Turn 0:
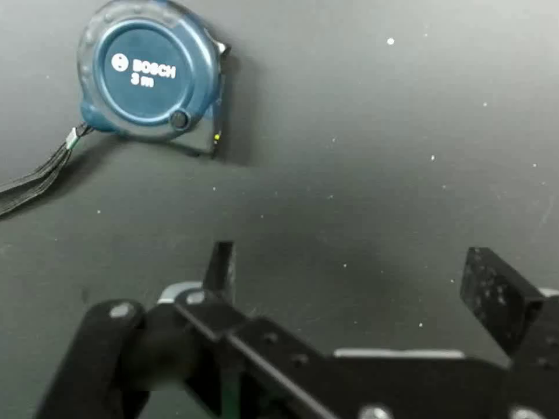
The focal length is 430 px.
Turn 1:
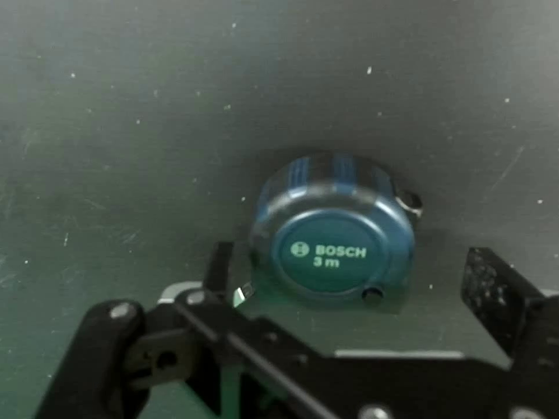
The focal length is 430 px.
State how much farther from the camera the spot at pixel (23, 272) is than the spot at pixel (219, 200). 1.3 inches
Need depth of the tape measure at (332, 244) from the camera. 5.9 inches
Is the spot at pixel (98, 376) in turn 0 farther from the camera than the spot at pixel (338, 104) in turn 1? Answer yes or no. No
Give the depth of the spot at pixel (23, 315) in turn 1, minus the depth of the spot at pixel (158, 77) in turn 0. 2.2 inches
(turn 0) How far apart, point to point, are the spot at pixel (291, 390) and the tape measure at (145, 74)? 5.8 inches
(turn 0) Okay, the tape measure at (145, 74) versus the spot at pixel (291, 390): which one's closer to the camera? The spot at pixel (291, 390)
